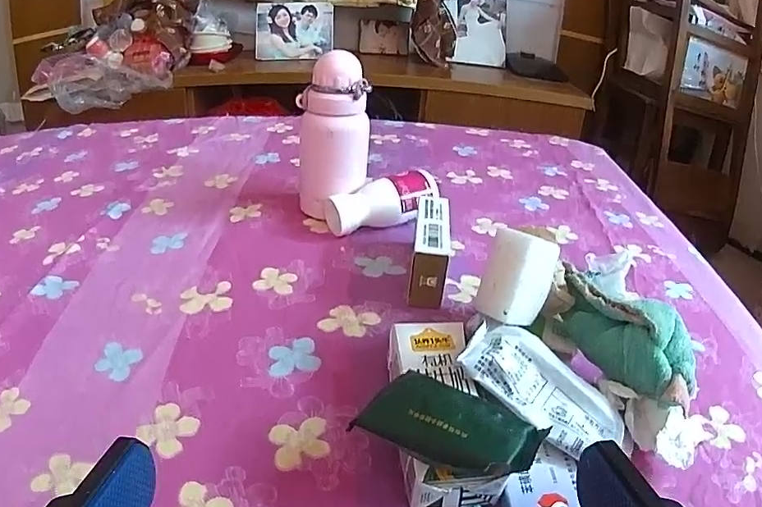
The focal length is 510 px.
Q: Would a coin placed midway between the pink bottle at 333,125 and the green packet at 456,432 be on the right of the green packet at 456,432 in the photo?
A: no
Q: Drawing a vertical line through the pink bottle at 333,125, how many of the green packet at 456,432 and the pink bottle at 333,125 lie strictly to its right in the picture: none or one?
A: one
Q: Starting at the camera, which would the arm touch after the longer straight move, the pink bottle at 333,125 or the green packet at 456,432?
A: the pink bottle
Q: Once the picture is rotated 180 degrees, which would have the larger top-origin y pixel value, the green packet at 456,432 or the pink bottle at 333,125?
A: the pink bottle
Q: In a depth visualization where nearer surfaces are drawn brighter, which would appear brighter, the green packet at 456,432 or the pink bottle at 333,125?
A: the green packet
